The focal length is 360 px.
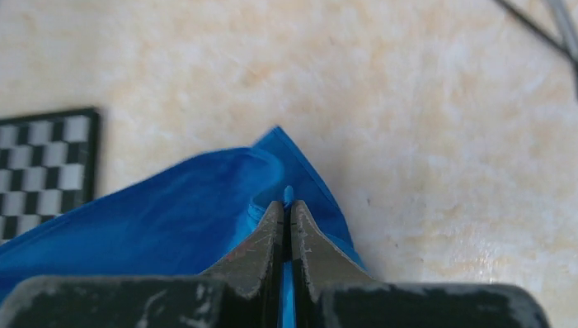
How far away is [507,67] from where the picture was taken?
380mm

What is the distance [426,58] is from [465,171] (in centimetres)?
13.9

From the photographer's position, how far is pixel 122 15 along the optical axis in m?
0.574

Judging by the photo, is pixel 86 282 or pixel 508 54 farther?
pixel 508 54

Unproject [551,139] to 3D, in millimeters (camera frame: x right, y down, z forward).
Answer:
(270, -25, 355)

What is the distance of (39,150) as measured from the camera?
1.812 feet

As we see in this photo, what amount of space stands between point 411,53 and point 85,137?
0.468 metres

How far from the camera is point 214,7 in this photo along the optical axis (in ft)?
1.700

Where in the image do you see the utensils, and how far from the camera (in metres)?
(563, 30), 0.366 metres

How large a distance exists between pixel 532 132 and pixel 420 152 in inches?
4.50

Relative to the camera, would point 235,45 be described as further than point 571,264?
Yes

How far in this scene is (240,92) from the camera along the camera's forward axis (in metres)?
0.481

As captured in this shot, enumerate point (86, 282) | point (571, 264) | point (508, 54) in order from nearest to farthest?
point (86, 282) → point (571, 264) → point (508, 54)

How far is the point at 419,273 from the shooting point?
375 millimetres

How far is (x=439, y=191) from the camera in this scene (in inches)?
15.03

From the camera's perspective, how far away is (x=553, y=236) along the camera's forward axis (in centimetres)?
34.2

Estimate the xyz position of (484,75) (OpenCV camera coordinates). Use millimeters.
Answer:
(217, -98, 386)

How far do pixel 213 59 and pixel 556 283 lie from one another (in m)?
0.481
